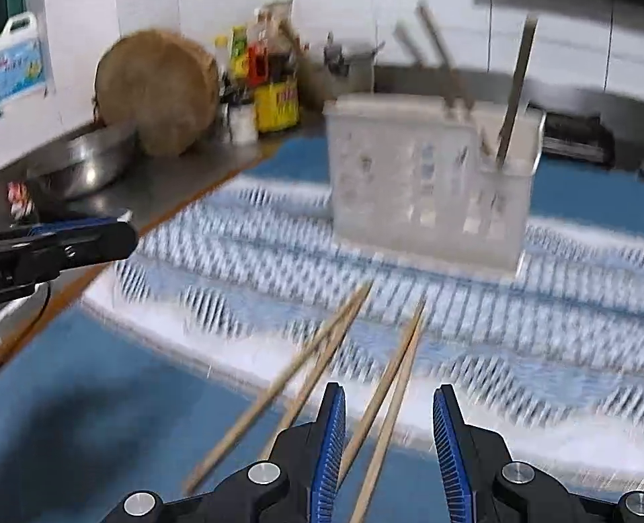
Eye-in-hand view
Depth estimate for the blue mat near (x=104, y=407), please. Answer: It's roughly 11.1in from the lens.
Is the point at (x=295, y=299) located more distant from the camera compared to the point at (x=60, y=113)? Answer: No
Please report the distance between the lens and the point at (x=460, y=472). Answer: Around 3.0in.
How much distance separates the camera from the point at (x=300, y=478)? Answer: The camera is 3.1in from the point at (x=300, y=478).
